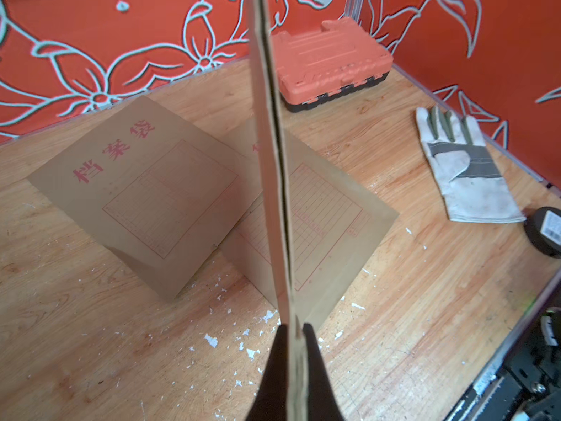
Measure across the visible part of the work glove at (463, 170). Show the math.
Real span ~ 24.6 cm
Edges: (432, 109), (489, 222)
Apparent span = sqrt((489 - 432)**2 + (222 - 109)**2) = 127 px
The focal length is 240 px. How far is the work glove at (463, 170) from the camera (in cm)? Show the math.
Distance = focal length * real span / apparent span = 240 * 24.6 / 127 = 46.5 cm
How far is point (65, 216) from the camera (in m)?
0.374
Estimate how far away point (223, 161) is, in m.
0.435
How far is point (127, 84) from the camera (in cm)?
50.9
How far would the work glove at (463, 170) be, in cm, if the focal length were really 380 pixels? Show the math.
Distance = focal length * real span / apparent span = 380 * 24.6 / 127 = 73.6 cm
